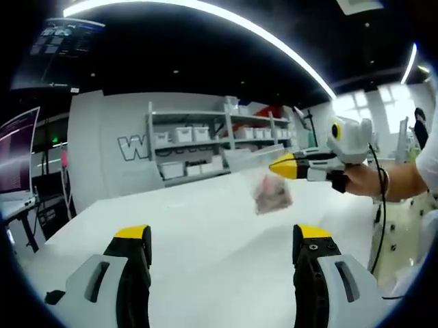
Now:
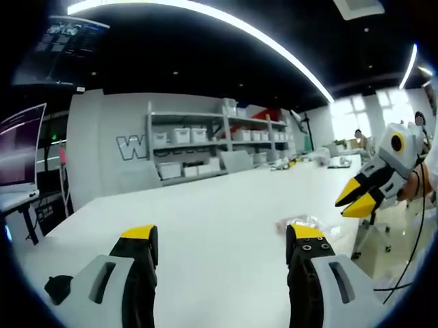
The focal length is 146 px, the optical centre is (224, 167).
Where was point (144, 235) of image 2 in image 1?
on the gripper
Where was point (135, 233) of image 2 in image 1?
on the gripper
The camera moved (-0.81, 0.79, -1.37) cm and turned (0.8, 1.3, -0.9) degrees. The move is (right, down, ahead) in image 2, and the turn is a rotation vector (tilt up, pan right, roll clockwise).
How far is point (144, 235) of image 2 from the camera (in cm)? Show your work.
Match in image 1: it moves with the camera, so can't triangulate
Depth by eye: about 8.6 cm
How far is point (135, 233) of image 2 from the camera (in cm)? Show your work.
Match in image 1: it moves with the camera, so can't triangulate
Depth by eye: about 8.6 cm
